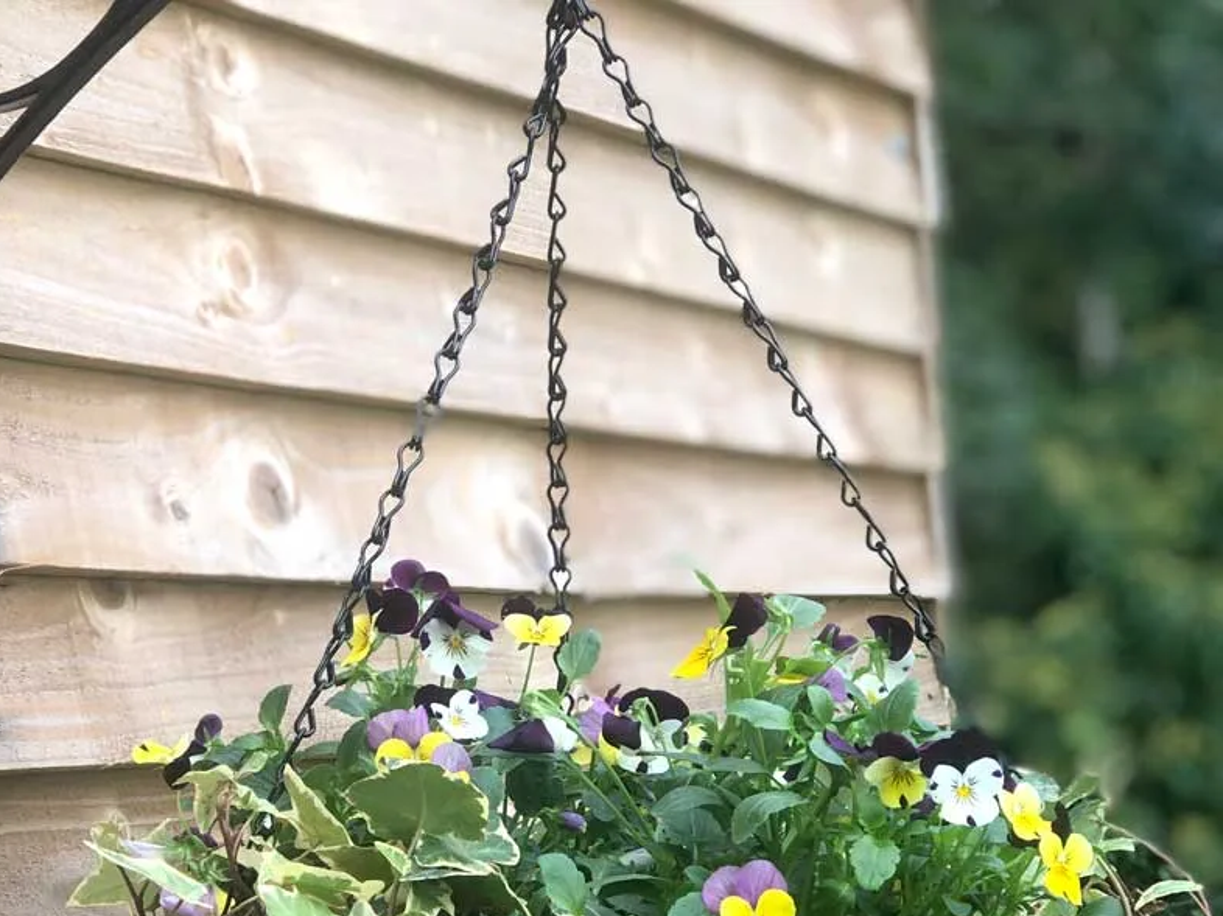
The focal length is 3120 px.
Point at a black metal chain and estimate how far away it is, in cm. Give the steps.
Location: (438, 383)
Endpoints: (285, 758), (559, 0)
Size in pixels = sqrt((559 - 285)^2 + (758 - 0)^2) = 806 px
True size ≈ 30.3 cm
Depth = focal length * true size / size in pixels = 3120 * 30.3 / 806 = 117.3 cm
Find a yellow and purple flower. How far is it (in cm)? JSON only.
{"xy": [752, 910], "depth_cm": 100.6}
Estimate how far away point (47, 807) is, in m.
1.323
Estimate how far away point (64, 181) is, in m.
1.339
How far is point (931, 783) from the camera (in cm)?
104.7
